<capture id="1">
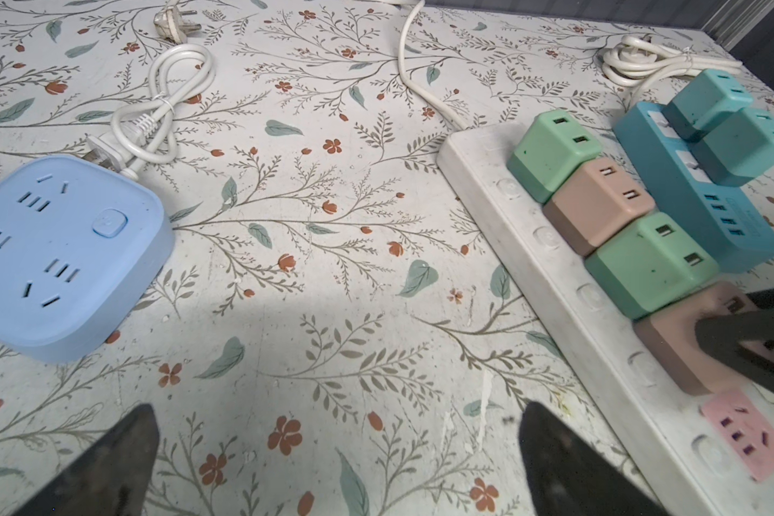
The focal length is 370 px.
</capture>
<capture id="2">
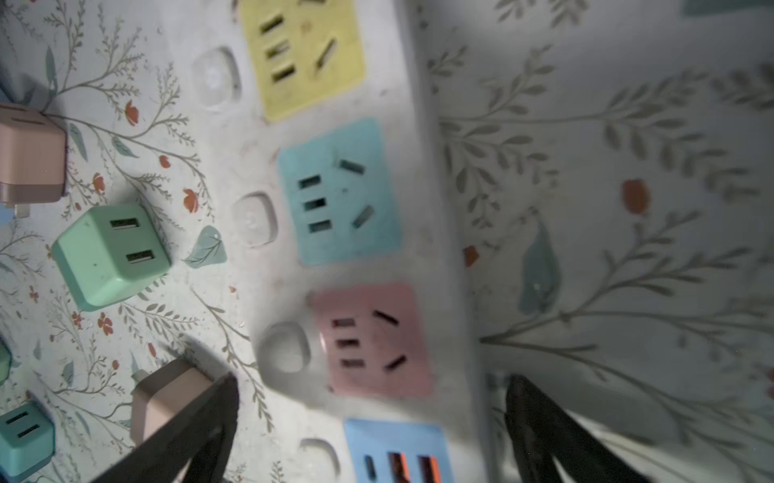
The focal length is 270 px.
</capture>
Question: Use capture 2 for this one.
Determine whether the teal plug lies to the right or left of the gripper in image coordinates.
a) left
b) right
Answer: a)

